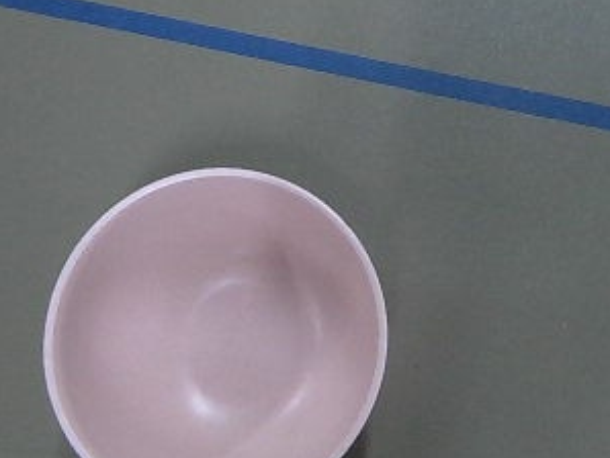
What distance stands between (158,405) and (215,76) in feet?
0.46

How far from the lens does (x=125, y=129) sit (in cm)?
41.4

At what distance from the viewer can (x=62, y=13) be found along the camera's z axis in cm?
42.4

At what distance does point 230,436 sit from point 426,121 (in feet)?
0.50

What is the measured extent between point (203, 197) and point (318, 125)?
0.234 feet

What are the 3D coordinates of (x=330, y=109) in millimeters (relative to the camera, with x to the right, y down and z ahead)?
(11, -51, 404)

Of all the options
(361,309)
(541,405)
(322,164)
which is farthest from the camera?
(322,164)

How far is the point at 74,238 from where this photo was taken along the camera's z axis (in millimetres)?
411

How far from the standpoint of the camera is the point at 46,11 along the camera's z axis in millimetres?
426

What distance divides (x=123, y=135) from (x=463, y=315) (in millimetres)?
164

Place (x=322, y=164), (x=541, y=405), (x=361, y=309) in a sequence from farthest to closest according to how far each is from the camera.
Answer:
(x=322, y=164) > (x=541, y=405) > (x=361, y=309)

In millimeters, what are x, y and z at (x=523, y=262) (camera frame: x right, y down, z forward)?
(90, 14, 383)

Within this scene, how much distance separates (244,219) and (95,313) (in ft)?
0.21

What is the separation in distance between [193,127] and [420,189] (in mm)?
101

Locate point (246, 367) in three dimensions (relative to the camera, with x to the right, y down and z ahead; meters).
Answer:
(-0.023, 0.055, 0.387)

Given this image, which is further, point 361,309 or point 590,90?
point 590,90

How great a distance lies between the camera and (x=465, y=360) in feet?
1.25

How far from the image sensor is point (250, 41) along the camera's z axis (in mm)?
412

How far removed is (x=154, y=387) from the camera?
0.38 m

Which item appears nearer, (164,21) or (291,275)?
(291,275)

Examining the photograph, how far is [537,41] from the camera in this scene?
396 millimetres

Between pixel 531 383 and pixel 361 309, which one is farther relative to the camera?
pixel 531 383

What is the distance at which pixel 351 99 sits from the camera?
40.3 cm
